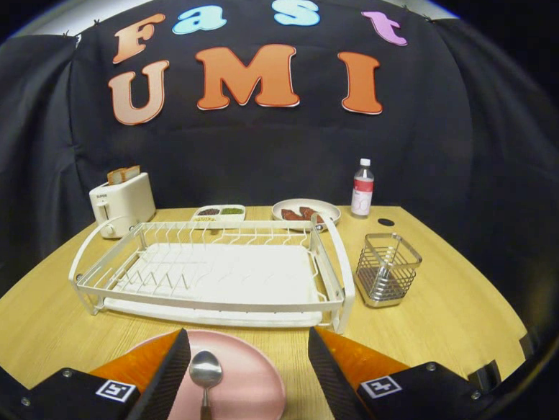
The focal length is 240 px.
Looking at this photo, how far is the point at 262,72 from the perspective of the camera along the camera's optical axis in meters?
0.660

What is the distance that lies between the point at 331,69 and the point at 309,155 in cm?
37.7

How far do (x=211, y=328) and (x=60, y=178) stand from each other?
0.883 m

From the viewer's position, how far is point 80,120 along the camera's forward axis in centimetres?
62.9

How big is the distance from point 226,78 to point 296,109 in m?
0.264

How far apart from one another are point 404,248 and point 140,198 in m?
0.647

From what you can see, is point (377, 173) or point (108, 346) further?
point (377, 173)

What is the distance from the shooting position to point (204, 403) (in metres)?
0.146

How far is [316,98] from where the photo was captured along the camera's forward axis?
697mm

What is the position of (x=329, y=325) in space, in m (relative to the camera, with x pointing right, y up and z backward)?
(0.071, -0.169, -0.270)

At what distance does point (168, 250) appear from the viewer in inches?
17.70

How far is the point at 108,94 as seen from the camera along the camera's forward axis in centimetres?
63.5

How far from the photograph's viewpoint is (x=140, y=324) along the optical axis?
0.251 meters

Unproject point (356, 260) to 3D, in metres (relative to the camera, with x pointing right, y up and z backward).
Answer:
(0.158, -0.111, -0.448)

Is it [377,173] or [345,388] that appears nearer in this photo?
[345,388]

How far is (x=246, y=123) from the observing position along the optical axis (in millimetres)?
726

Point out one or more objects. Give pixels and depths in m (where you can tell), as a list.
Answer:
- pink plate (247,400): 0.157 m
- toaster (123,202): 0.488 m
- white dish rack (219,275): 0.377 m
- spoon (206,393): 0.158 m
- wooden worktop (447,314)
- divided tray (219,212): 0.663 m

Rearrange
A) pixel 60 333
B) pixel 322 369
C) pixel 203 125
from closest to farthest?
pixel 322 369 → pixel 60 333 → pixel 203 125
